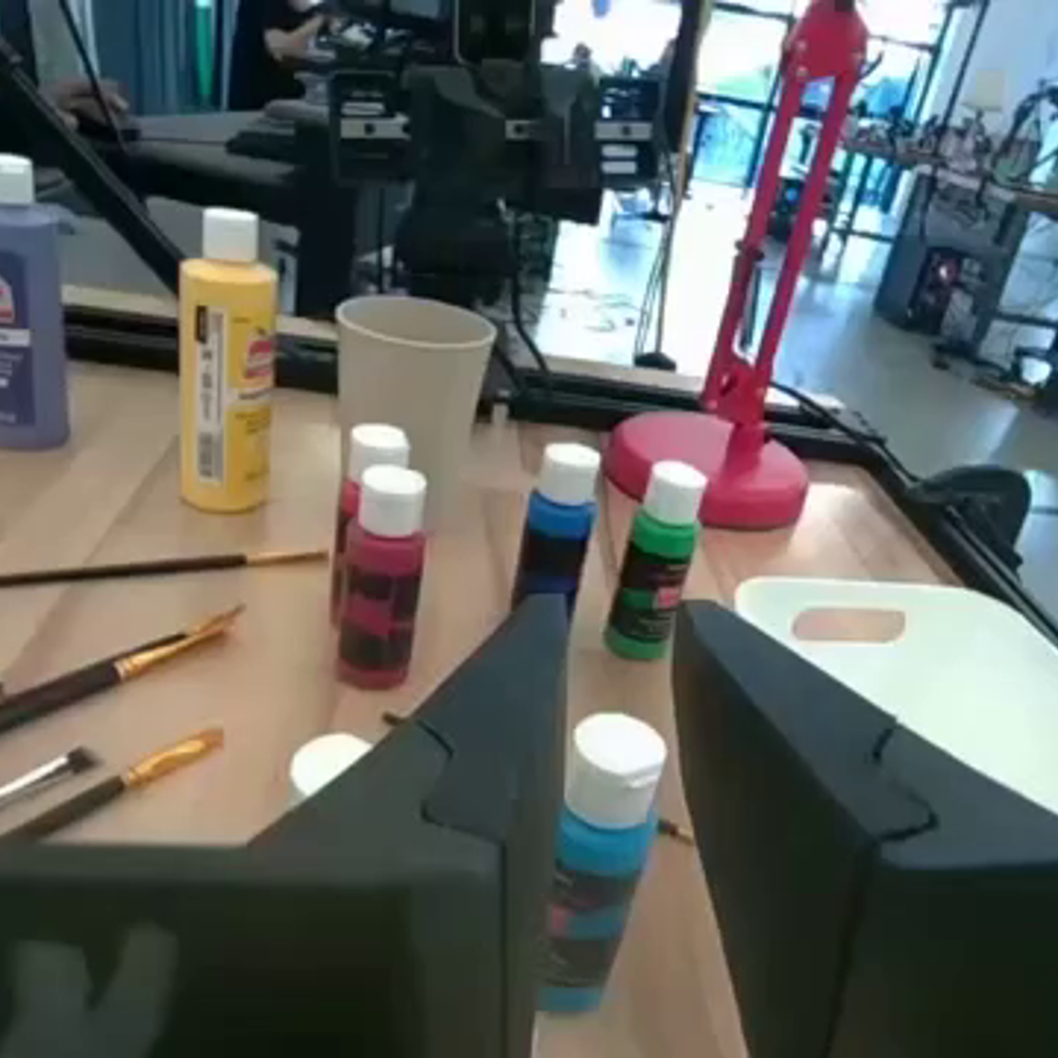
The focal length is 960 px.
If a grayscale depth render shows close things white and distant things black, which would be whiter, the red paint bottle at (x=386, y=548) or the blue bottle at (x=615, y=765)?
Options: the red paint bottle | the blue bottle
the blue bottle
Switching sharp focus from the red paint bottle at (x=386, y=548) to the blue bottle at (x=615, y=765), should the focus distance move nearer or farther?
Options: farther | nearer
nearer
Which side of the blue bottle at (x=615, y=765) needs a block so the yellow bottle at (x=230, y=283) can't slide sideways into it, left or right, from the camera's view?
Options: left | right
left
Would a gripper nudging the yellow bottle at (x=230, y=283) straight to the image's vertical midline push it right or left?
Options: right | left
right
